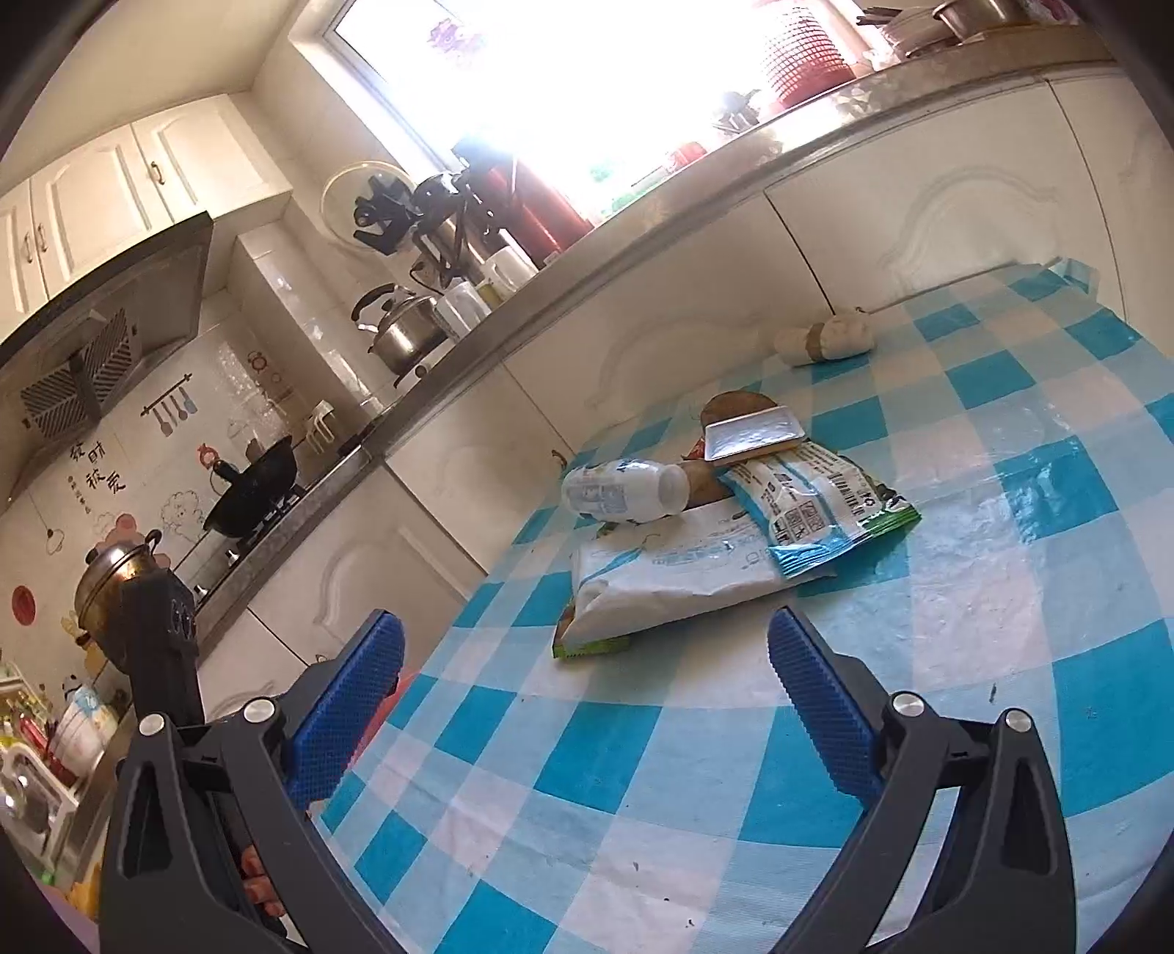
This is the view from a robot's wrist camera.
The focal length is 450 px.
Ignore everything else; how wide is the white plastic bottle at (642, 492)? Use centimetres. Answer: 3.8 cm.
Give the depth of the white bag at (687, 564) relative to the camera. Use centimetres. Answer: 23.3 cm.
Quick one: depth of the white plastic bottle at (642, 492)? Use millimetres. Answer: 265 mm.
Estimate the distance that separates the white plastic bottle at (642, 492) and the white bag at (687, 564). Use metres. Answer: 0.054 m.
